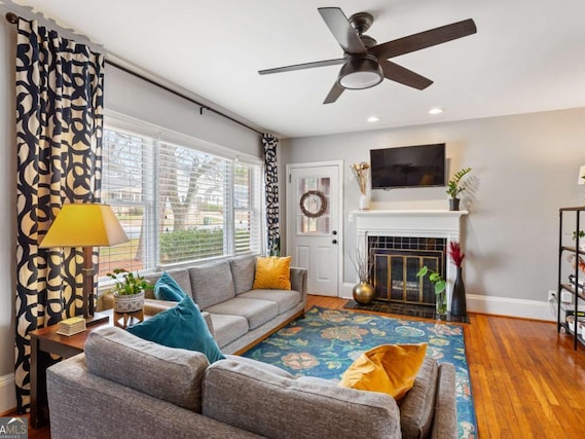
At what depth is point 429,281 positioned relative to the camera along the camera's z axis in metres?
4.30

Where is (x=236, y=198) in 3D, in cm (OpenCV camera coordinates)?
(-76, -28, 430)

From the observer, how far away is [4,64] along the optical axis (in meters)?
1.97

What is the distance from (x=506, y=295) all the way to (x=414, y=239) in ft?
4.20

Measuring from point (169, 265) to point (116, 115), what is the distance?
4.78 feet

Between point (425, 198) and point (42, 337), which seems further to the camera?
point (425, 198)

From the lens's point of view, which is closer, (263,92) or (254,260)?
(263,92)

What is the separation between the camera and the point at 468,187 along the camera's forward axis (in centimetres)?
415

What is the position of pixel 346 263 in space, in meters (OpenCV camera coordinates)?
(0.84, 0.68, 4.85)

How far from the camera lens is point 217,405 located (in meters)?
0.95

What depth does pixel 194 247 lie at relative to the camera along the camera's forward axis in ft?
11.6

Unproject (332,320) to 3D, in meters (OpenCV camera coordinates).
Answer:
(0.48, 1.21, 3.80)

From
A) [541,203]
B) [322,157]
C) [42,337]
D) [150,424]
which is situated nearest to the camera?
[150,424]

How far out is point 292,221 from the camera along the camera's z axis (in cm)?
519

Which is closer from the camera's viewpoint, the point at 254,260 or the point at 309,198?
the point at 254,260

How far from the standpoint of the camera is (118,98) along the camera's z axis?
2668mm

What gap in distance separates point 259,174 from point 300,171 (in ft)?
2.40

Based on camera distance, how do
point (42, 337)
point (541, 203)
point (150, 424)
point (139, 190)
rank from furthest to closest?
point (541, 203)
point (139, 190)
point (42, 337)
point (150, 424)

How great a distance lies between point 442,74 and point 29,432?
398 cm

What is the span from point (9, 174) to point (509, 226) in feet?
16.2

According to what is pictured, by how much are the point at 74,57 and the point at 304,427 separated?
271 centimetres

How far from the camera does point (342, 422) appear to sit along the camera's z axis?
30.6 inches

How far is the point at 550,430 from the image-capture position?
6.27 feet
